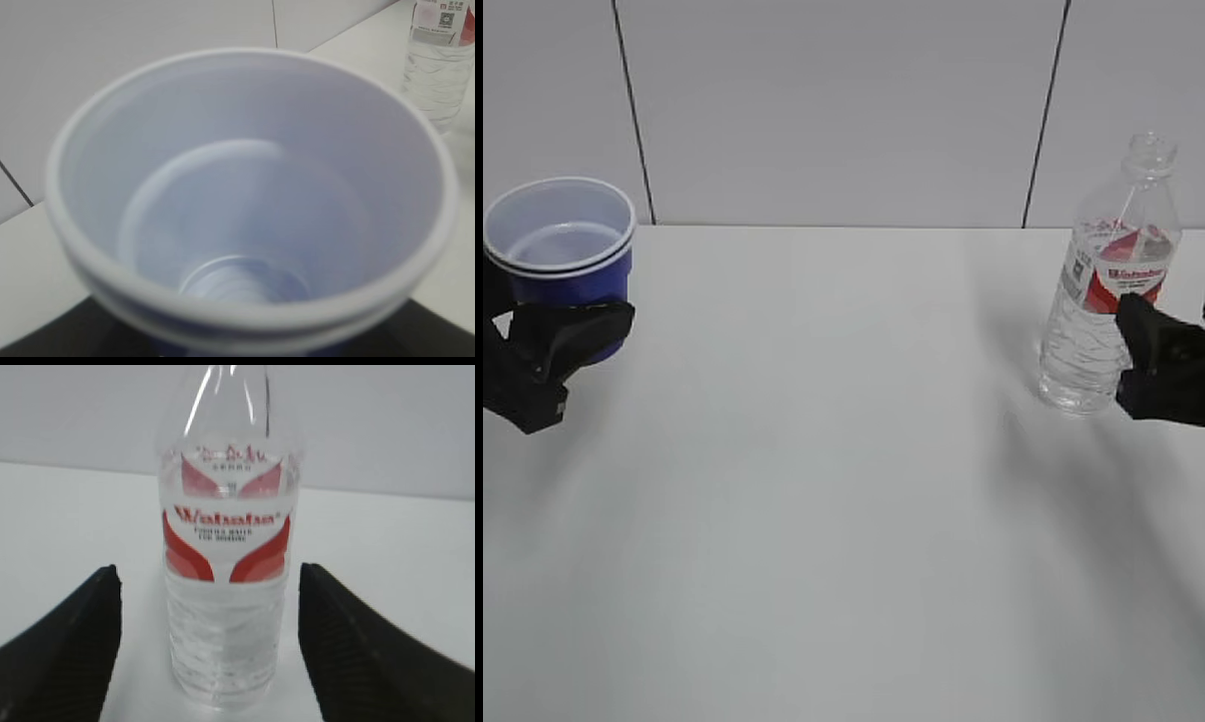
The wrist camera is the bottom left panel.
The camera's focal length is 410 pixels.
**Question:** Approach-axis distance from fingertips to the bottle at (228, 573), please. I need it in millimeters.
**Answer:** 49 millimeters

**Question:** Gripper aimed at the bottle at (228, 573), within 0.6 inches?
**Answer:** no

